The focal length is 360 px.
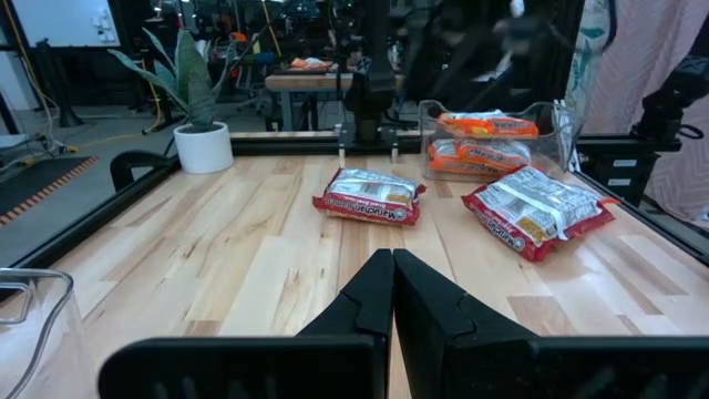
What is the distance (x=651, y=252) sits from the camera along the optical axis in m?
0.432

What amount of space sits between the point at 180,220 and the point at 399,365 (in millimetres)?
384

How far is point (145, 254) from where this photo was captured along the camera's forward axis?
439 millimetres

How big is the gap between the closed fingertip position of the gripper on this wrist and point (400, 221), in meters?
0.372

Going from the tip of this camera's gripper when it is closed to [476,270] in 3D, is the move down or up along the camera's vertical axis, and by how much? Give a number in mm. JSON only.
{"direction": "down", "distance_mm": 57}

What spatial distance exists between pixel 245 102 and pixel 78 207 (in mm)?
1813

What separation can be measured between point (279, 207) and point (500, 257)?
0.320 meters

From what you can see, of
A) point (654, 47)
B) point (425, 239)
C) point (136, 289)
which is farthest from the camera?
point (654, 47)

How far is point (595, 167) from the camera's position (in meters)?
0.804

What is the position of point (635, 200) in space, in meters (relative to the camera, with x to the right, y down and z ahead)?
(0.651, -0.008, 0.832)

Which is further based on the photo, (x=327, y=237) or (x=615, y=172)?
(x=615, y=172)

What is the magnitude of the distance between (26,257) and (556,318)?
0.593m

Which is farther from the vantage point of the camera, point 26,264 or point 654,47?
point 654,47

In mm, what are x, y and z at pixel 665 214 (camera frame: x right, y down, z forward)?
(2407, 87, 2777)

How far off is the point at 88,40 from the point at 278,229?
4829 millimetres

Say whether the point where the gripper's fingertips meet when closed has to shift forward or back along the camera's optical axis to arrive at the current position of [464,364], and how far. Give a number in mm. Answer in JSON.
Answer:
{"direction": "back", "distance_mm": 58}

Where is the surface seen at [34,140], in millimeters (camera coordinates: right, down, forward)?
(-3137, -613, 3442)

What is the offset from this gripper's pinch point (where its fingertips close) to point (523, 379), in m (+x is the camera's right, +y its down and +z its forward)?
(0.007, -0.001, -0.072)

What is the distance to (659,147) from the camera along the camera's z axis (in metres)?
0.788

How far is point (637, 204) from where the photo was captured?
83.6 cm

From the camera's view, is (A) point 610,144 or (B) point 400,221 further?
(A) point 610,144

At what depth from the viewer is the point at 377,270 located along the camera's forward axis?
8.8 centimetres

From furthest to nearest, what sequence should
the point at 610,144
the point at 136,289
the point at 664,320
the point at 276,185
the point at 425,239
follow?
1. the point at 610,144
2. the point at 276,185
3. the point at 425,239
4. the point at 136,289
5. the point at 664,320

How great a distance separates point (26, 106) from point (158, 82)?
462.5cm

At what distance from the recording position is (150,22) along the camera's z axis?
365.0 centimetres

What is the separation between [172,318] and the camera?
340mm

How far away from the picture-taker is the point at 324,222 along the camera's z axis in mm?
508
